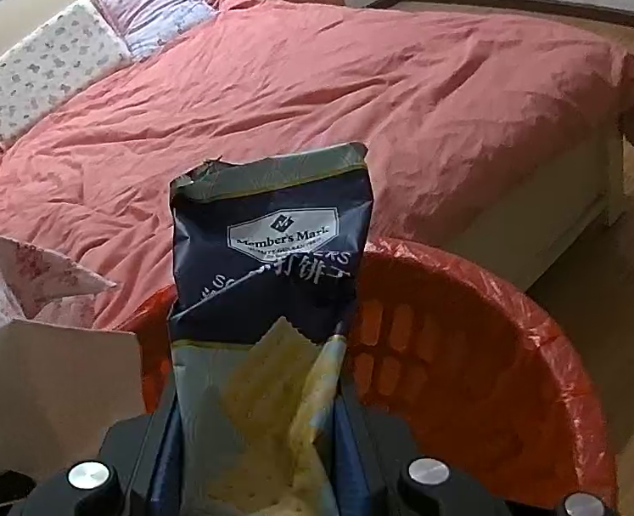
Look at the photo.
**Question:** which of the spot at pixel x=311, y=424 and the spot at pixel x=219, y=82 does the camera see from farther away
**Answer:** the spot at pixel x=219, y=82

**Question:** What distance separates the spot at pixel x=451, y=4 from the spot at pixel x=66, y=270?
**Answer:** roughly 273 centimetres

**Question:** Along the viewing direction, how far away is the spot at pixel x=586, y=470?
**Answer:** roughly 15 centimetres

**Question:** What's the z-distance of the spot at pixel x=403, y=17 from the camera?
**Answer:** roughly 129 centimetres

